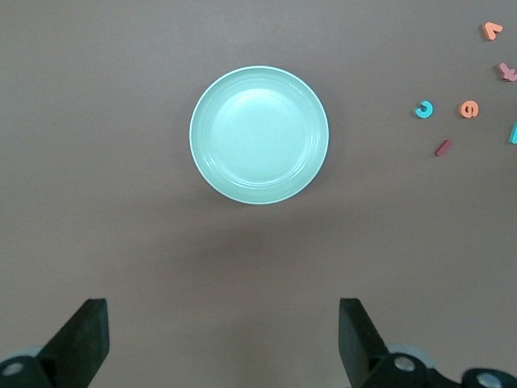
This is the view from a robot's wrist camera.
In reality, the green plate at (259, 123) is 0.20 metres wide.
